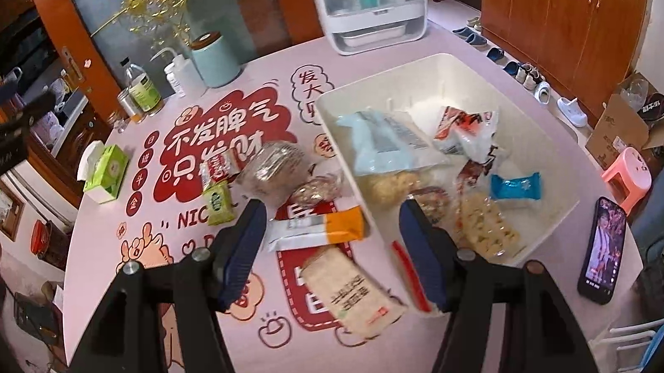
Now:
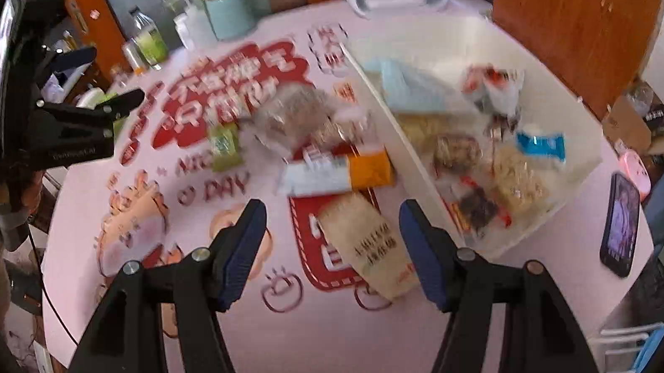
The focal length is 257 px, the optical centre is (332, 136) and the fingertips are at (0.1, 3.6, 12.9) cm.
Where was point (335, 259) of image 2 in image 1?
[317, 304]
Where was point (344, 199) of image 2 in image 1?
[323, 252]
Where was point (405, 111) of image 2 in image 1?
[373, 172]
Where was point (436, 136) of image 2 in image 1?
[405, 190]
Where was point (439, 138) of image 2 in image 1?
[408, 193]
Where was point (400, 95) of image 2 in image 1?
[369, 154]
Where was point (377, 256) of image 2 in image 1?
[352, 302]
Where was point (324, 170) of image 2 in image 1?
[304, 227]
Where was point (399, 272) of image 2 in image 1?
[371, 316]
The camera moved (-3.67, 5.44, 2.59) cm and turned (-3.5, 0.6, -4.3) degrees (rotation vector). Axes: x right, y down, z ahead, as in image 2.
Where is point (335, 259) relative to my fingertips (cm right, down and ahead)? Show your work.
Same point in image 1: (317, 304)
Lens distortion: too large to triangulate
Depth by eye ≈ 23.8 cm
Right of the camera ≈ 0.3 cm
Down from the camera ≈ 12.4 cm
Offset = (right, down, depth) − fingertips = (0.3, 12.4, 23.8) − (0.1, 3.6, 12.9) = (0.2, 8.8, 10.9) cm
Is that point where the fingertips would close? no
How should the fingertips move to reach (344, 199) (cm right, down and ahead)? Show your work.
Same point in image 1: (323, 252)
Lens distortion: too large to triangulate
Depth by eye ≈ 27.2 cm
Right of the camera ≈ 1.3 cm
Down from the camera ≈ 6.9 cm
Offset = (right, down, depth) − fingertips = (1.3, 6.9, 27.2) − (0.1, 3.6, 12.9) = (1.2, 3.3, 14.3) cm
Is that point where the fingertips would close? no
